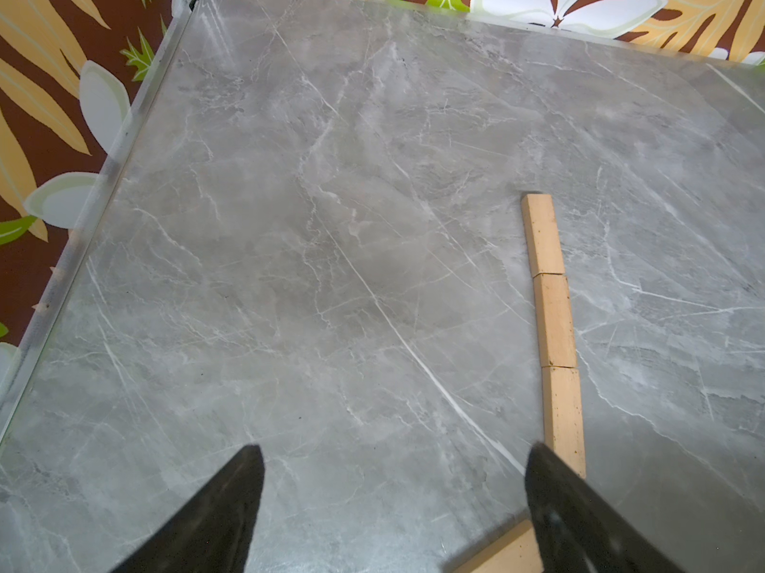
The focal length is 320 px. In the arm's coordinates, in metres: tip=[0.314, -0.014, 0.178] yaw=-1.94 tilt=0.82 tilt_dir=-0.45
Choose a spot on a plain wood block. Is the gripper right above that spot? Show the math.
Plain wood block: at (562, 398)
Where the gripper would land: (375, 428)
Error right in the picture ≈ 0.148 m
Error up in the picture ≈ 0.020 m
Picture right, in the arm's axes = (cos(yaw), sin(yaw)) = (cos(-1.94), sin(-1.94)) = (-0.361, -0.933)
Picture up, in the arm's axes = (-sin(yaw), cos(yaw)) = (0.933, -0.361)
Move = error right × picture right + error up × picture up = 0.148 × (-0.361, -0.933) + 0.020 × (0.933, -0.361) = (-0.035, -0.145) m
Target = tip + move = (0.314, -0.014) + (-0.035, -0.145) = (0.279, -0.159) m
Distance to move = √((-0.035)² + (-0.145)²) = 0.149 m
Lined up (within 0.02 m)? 0.149 ≥ 0.02, so no
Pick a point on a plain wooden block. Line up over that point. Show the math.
Plain wooden block: at (540, 221)
Where the gripper would land: (375, 428)
Error right in the picture ≈ 0.151 m
Error up in the picture ≈ 0.167 m
Picture right, in the arm's axes = (cos(yaw), sin(yaw)) = (cos(-1.94), sin(-1.94)) = (-0.361, -0.933)
Picture up, in the arm's axes = (-sin(yaw), cos(yaw)) = (0.933, -0.361)
Move = error right × picture right + error up × picture up = 0.151 × (-0.361, -0.933) + 0.167 × (0.933, -0.361) = (0.101, -0.201) m
Target = tip + move = (0.314, -0.014) + (0.101, -0.201) = (0.415, -0.215) m
Distance to move = √(0.101² + (-0.201)²) = 0.225 m
Lined up to begin with (within 0.02 m)? 0.225 ≥ 0.02, so no
